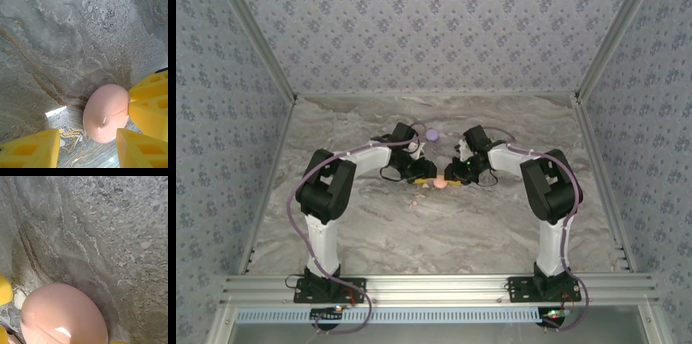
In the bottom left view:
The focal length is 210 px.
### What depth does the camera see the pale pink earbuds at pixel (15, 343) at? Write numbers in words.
Sixteen centimetres.

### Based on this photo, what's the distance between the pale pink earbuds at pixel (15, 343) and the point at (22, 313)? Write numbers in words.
Seven centimetres.

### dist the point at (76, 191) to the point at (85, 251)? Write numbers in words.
Three centimetres.

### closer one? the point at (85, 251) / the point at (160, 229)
The point at (160, 229).

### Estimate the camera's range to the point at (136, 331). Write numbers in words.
Nine centimetres.

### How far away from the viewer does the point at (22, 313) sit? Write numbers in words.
Eleven centimetres.

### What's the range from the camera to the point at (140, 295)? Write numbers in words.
Nine centimetres.

